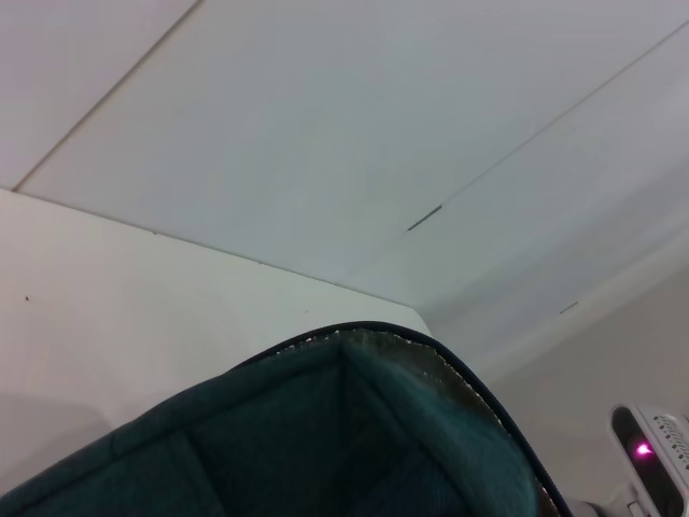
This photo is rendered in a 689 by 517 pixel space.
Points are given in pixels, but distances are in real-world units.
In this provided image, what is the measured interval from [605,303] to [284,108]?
1.196m

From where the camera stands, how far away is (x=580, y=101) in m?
0.607

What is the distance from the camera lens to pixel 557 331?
4.812ft

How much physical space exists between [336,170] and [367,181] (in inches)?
1.78

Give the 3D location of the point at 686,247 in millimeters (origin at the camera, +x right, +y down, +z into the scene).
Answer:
(692, -28, 1317)

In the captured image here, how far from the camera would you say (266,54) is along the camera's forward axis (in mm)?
389

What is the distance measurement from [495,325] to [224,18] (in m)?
0.926

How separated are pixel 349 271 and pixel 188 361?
11.63 inches

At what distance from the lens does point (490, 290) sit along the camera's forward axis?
3.241 feet

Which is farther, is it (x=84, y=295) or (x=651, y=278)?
(x=651, y=278)

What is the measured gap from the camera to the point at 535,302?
1.162 meters

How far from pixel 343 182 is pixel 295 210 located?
4.7 centimetres

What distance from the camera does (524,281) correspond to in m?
1.030

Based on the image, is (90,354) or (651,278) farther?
(651,278)

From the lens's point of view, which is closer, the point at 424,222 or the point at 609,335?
the point at 424,222

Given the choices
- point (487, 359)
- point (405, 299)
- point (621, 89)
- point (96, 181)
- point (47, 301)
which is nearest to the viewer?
point (47, 301)

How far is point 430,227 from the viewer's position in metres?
0.699

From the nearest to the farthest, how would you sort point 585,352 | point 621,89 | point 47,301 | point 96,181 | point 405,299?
point 47,301
point 96,181
point 621,89
point 405,299
point 585,352

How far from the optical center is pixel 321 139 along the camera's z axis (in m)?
0.483

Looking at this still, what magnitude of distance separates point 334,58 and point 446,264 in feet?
1.447

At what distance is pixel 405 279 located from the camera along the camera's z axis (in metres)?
0.796

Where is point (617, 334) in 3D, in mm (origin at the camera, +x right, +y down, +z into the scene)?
(659, 173, 1559)

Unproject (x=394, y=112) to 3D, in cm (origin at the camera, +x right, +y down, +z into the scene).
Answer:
(4.3, -11.2, 49.4)
